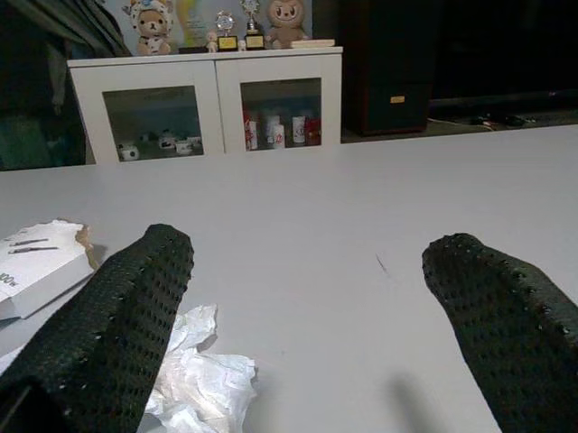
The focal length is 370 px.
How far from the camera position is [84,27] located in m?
1.15

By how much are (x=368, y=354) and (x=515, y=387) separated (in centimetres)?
15.5

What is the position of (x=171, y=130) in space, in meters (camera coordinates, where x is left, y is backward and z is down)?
(0.330, -1.021, -0.229)

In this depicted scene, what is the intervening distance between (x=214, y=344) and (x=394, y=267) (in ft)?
0.51

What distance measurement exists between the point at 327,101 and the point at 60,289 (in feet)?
2.96

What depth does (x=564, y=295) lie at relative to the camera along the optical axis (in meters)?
0.07

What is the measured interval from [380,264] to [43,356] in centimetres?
27.6

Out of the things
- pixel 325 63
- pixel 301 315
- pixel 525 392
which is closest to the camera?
pixel 525 392

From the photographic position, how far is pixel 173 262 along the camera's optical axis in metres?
0.09

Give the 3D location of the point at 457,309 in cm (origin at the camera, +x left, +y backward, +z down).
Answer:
(-4.2, -9.1, 2.4)

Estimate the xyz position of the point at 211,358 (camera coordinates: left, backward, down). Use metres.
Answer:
(0.044, -0.208, 0.083)

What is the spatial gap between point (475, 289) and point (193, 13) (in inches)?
51.82

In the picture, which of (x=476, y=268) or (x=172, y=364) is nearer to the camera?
(x=476, y=268)

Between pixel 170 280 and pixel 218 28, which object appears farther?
pixel 218 28

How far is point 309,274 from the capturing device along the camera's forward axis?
29.9 cm

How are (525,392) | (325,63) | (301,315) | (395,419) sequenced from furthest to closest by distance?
(325,63)
(301,315)
(395,419)
(525,392)

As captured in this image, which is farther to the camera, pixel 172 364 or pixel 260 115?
pixel 260 115

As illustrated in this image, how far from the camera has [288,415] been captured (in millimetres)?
184

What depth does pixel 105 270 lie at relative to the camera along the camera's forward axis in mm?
75

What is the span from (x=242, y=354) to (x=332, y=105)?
943mm

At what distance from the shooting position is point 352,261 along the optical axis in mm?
314

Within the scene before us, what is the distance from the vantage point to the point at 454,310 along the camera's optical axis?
0.305 ft

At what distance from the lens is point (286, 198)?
0.46 meters
